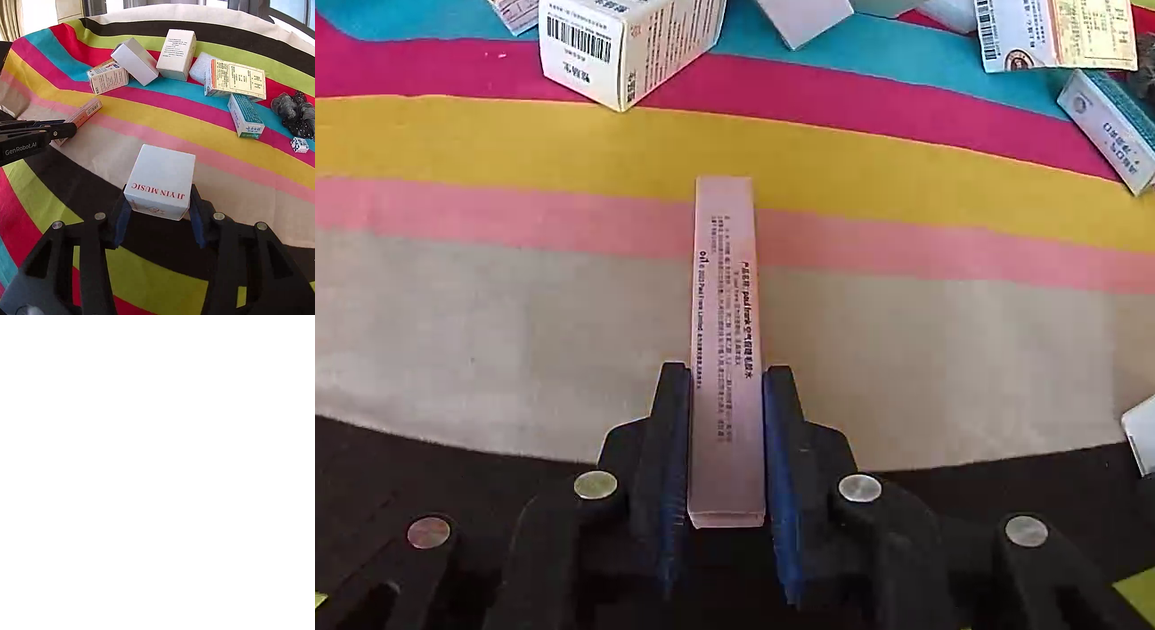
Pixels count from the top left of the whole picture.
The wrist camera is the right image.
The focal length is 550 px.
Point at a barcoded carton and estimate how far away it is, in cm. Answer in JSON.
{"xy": [633, 26], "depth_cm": 16.3}
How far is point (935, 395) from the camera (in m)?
0.135
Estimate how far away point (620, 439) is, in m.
0.088
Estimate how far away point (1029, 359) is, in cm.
14.5
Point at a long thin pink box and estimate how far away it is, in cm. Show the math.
Position in the image: (724, 301)
Edges: (690, 351), (762, 351)
Apparent size = 762 - 690 = 72 px
Actual size ≈ 1.6 cm
Distance = focal length * actual size / apparent size = 550 * 1.6 / 72 = 12.2 cm
